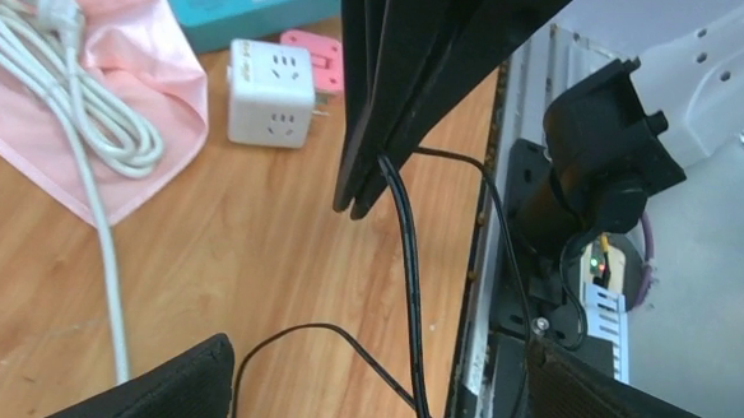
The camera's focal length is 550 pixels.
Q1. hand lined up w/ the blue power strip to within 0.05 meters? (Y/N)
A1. N

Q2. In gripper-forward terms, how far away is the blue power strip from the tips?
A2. about 0.364 meters

